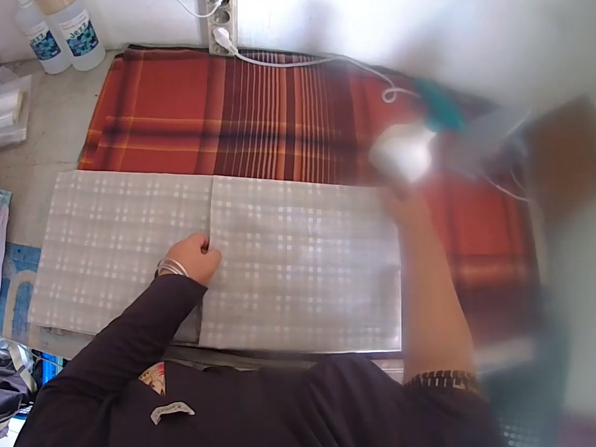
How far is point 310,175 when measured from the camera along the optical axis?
58.8cm

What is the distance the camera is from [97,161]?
0.512 meters

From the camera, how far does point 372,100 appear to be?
2.197 ft

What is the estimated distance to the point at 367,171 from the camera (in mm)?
608

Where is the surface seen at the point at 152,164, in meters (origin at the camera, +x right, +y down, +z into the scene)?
(-0.252, -0.104, 0.529)

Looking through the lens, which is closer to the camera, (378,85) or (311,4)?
(311,4)

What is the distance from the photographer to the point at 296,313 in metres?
0.494

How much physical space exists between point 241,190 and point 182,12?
39.4 cm

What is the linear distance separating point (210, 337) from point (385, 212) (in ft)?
1.159

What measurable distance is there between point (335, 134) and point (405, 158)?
0.162 m

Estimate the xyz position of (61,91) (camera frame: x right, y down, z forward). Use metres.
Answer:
(-0.513, -0.303, 0.550)

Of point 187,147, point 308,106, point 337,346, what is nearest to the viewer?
point 337,346

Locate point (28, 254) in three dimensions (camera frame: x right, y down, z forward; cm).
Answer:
(-47.4, 6.0, 43.9)

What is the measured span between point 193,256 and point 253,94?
0.358 metres

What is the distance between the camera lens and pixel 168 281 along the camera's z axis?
1.271ft

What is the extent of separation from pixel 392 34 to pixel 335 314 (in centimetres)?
58.5

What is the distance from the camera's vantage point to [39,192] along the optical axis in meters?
0.472

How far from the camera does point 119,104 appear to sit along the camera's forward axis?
1.806 ft

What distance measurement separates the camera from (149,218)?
0.485 metres

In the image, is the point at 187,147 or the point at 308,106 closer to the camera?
the point at 187,147

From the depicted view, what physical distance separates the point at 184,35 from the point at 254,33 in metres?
0.152

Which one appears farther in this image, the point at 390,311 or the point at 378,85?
the point at 378,85

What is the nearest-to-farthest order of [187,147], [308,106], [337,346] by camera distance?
[337,346]
[187,147]
[308,106]
